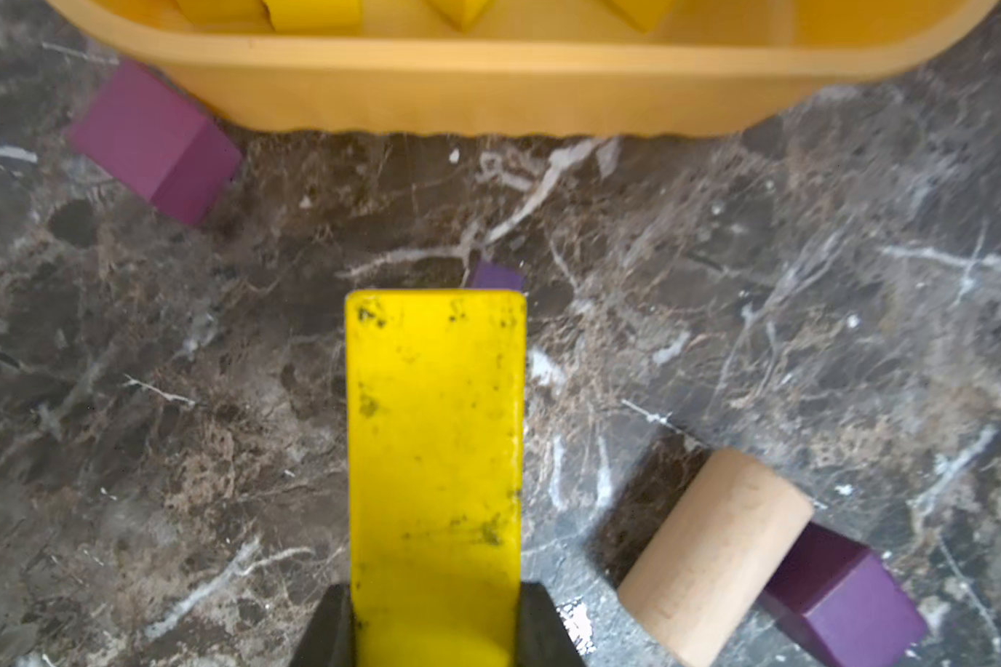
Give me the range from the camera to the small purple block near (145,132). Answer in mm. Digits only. 141
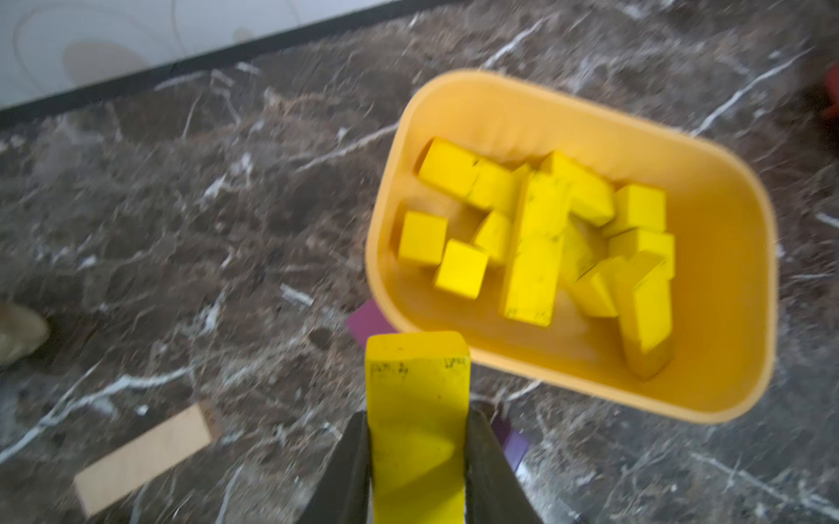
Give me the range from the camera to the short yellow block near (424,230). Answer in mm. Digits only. 200
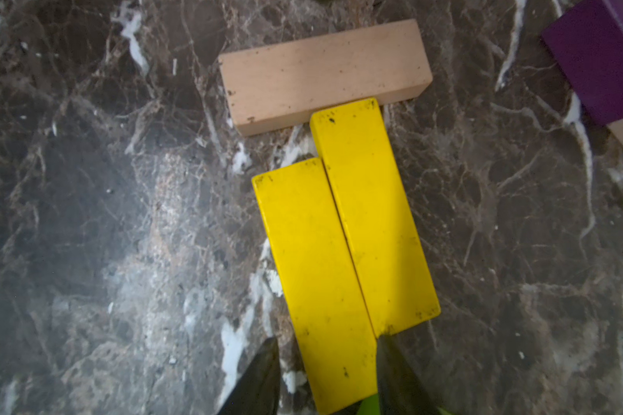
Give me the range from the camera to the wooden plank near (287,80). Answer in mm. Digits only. 108
